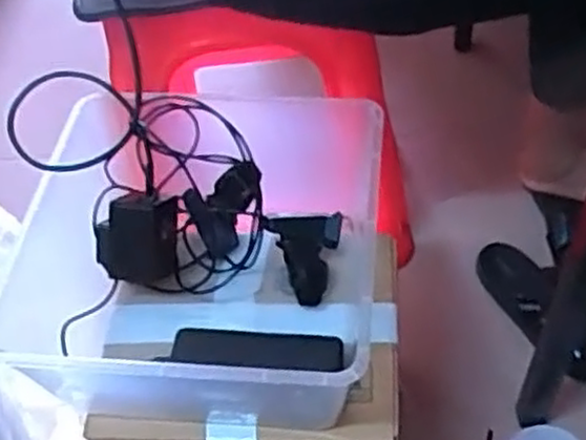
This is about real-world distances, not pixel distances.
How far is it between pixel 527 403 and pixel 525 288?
6.69 inches

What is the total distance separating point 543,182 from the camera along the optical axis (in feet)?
3.72

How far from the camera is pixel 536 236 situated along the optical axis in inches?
43.43

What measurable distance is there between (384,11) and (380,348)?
1.095ft

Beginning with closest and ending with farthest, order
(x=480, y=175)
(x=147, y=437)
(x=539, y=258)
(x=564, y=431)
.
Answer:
(x=147, y=437)
(x=564, y=431)
(x=539, y=258)
(x=480, y=175)

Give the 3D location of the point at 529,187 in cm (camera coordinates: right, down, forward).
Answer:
(36.2, -5.0, 114.2)

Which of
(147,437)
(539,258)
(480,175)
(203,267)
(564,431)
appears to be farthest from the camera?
(480,175)

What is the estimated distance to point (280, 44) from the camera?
84.6cm

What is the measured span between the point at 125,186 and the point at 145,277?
0.350 ft

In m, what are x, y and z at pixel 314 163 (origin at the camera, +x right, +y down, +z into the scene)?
(0.022, -0.059, 0.787)

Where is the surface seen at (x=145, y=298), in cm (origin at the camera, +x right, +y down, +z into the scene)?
(-14.7, 7.9, 76.4)

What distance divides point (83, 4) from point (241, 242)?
12.00 inches

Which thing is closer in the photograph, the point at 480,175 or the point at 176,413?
the point at 176,413

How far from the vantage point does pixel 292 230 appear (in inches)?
30.19

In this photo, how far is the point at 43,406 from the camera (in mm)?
929

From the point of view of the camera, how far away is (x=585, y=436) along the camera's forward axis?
966 millimetres

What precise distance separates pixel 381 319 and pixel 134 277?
24.4cm

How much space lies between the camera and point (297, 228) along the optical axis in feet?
2.52

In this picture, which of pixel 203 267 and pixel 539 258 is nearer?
pixel 203 267

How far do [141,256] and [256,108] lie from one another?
0.18 m

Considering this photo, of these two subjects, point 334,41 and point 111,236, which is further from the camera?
point 334,41

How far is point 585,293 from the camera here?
2.877 feet

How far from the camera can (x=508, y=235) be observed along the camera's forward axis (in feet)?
3.70
